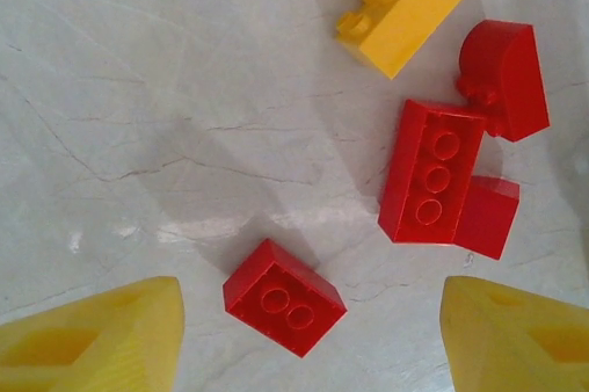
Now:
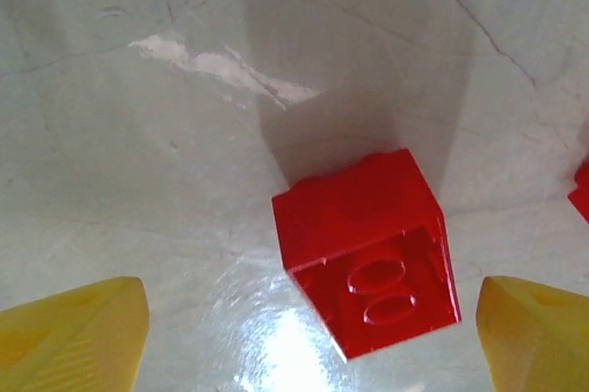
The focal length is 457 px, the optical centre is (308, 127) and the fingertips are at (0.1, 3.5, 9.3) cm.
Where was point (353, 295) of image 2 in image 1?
[272, 315]
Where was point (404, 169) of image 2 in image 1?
[266, 246]
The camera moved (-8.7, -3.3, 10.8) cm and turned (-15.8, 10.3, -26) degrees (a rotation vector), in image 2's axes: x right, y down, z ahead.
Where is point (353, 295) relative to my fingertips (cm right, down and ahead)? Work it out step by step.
Same point in image 1: (272, 315)
Lens distortion: small
Corrected for the turn = (272, 315) rotated by (15.8, -10.3, 26) degrees = (144, 137)
Shift in x = 144 - 353 = -209 px
Pixels from centre = 144 - 308 = -164 px
Depth = (focal length × move right - pixels from centre × move ahead) / shift = (457 × (-8.7) - (-164) × 10.8) / (-209) = (-3975.9 - (-1771.2)) / (-209) = -2204.7 / (-209) = 10.5 cm
Right of the camera = (x - centre x) × depth / focal length = (353 - 308) × 10.5 / 457 = 1.0 cm
Down from the camera = (y - centre y) × depth / focal length = (295 - 127) × 10.5 / 457 = 3.9 cm
Offset = (right, down, depth) - fingertips = (1.0, 3.9, 10.5) - (0.1, 3.5, 9.3) = (0.9, 0.4, 1.2) cm
Between the fingers? maybe
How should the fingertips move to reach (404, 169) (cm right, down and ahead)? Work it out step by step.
Same point in image 1: (266, 246)
Lens distortion: small
Corrected for the turn = (266, 246) rotated by (15.8, -10.3, 26) degrees = (164, 74)
Shift in x = 164 - 404 = -240 px
Pixels from centre = 164 - 308 = -144 px
Depth = (focal length × move right - pixels from centre × move ahead) / shift = (457 × (-8.7) - (-144) × 10.8) / (-240) = (-3975.9 - (-1555.2)) / (-240) = -2420.7 / (-240) = 10.1 cm
Right of the camera = (x - centre x) × depth / focal length = (404 - 308) × 10.1 / 457 = 2.1 cm
Down from the camera = (y - centre y) × depth / focal length = (169 - 127) × 10.1 / 457 = 0.9 cm
Offset = (right, down, depth) - fingertips = (2.1, 0.9, 10.1) - (0.1, 3.5, 9.3) = (2.0, -2.6, 0.8) cm
Between the fingers? no
